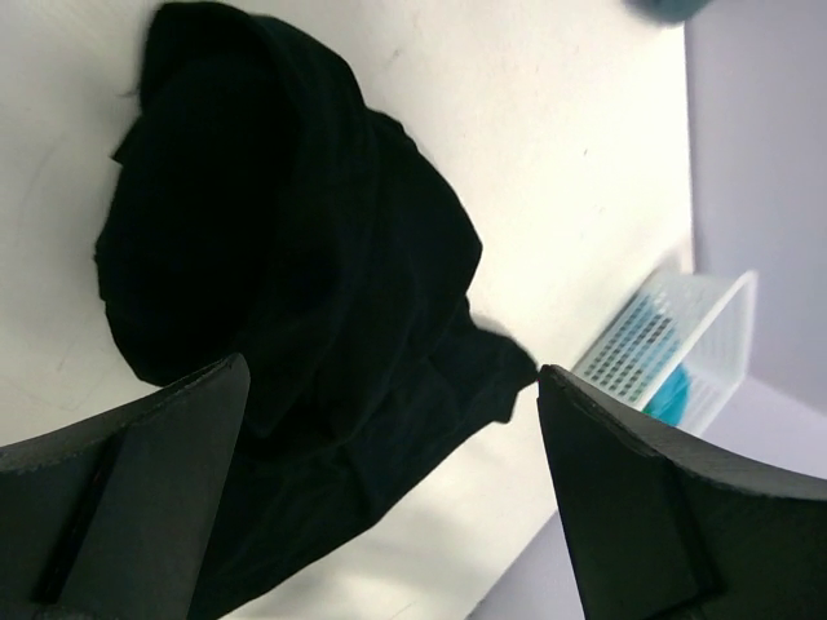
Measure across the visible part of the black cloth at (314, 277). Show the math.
Physical span ≈ 22.0 cm
Endpoints: (113, 333), (475, 233)
Span in the image = √((475 − 113)² + (333 − 233)²) = 376 px
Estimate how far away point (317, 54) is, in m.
0.21
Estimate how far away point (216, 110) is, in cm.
20.2
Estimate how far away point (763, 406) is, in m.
0.89
